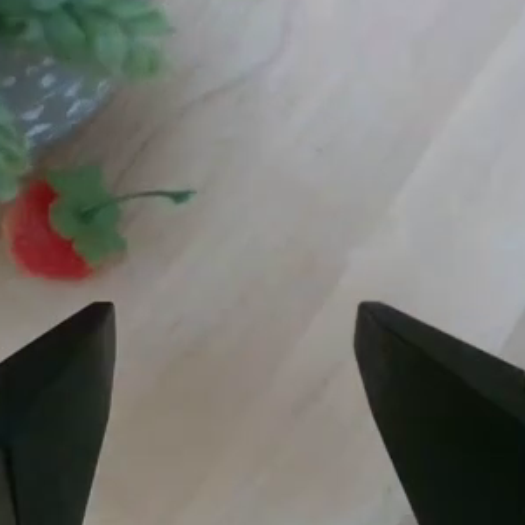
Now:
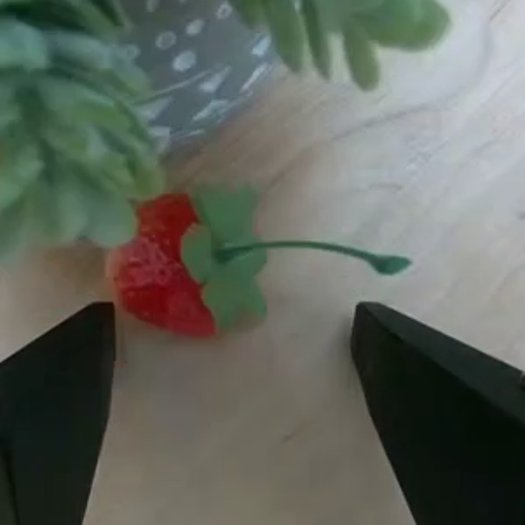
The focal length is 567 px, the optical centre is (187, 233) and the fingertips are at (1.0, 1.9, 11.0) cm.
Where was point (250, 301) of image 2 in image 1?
[112, 245]
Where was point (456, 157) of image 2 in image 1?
[271, 113]
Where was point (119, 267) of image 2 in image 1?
[12, 241]
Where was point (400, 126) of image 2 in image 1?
[229, 94]
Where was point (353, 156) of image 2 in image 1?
[198, 121]
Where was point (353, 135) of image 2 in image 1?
[195, 106]
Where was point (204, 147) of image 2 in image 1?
[87, 128]
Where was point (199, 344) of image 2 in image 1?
[76, 285]
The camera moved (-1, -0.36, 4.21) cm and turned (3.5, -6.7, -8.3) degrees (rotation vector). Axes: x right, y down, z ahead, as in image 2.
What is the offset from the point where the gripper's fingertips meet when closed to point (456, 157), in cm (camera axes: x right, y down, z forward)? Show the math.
Match in image 1: (271, 113)
Lens distortion: small
Corrected for the turn = (271, 113) rotated by (-3.5, 6.7, 8.3) degrees = (353, 164)
Shift in x = 353 - 456 = -103 px
Pixels from centre = 353 - 187 = 166 px
Depth = (focal length * move right - pixels from centre * move ahead) / shift = (567 * (-1) - 166 * 4.21) / (-103) = (-567 - 698.86) / (-103) = -1265.86 / (-103) = 12.3 cm
Right of the camera = (x - centre x) * depth / focal length = (456 - 187) * 12.3 / 567 = 5.8 cm
Down from the camera = (y - centre y) * depth / focal length = (157 - 233) * 12.3 / 567 = -1.6 cm
Offset = (right, down, depth) - fingertips = (5.8, -1.6, 12.3) - (1.0, 1.9, 11.0) = (4.8, -3.5, 1.3) cm
Would the fingertips close on that exact spot? no
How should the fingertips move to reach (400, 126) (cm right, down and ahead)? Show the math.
Match in image 1: (229, 94)
Lens distortion: small
Corrected for the turn = (229, 94) rotated by (-3.5, 6.7, 8.3) degrees = (313, 140)
Shift in x = 313 - 400 = -87 px
Pixels from centre = 313 - 187 = 126 px
Depth = (focal length * move right - pixels from centre * move ahead) / shift = (567 * (-1) - 126 * 4.21) / (-87) = (-567 - 530.46) / (-87) = -1097.46 / (-87) = 12.6 cm
Right of the camera = (x - centre x) * depth / focal length = (400 - 187) * 12.6 / 567 = 4.7 cm
Down from the camera = (y - centre y) * depth / focal length = (126 - 233) * 12.6 / 567 = -2.4 cm
Offset = (right, down, depth) - fingertips = (4.7, -2.4, 12.6) - (1.0, 1.9, 11.0) = (3.7, -4.3, 1.6) cm
Would the fingertips close on that exact spot? no
